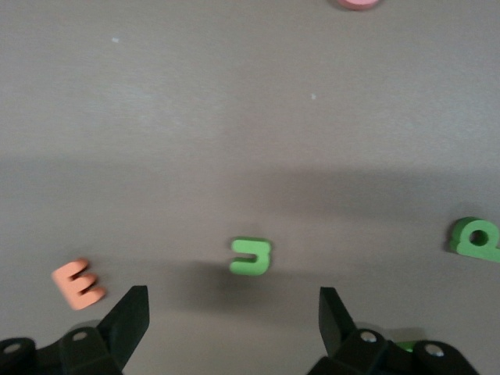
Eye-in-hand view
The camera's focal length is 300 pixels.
You point straight at the small green letter at (255, 266) after moving 0.012 meters right and 0.011 meters up.
To bring the tool in line with the orange letter at (73, 285), nudge it left.
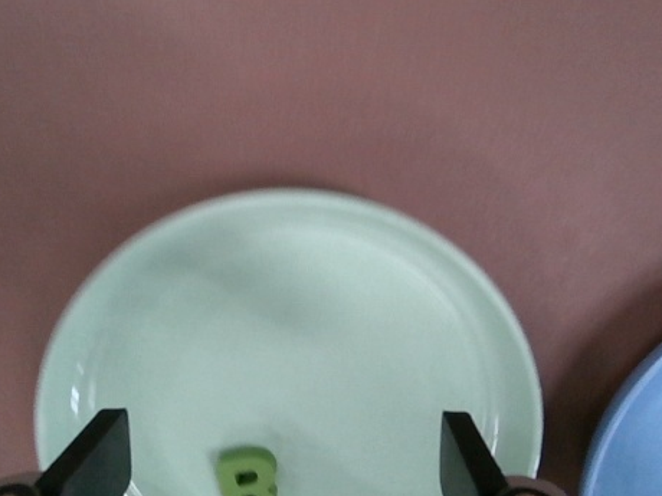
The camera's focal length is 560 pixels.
You point straight at the small green letter at (246, 469) after moving 0.021 meters left and 0.043 meters down.
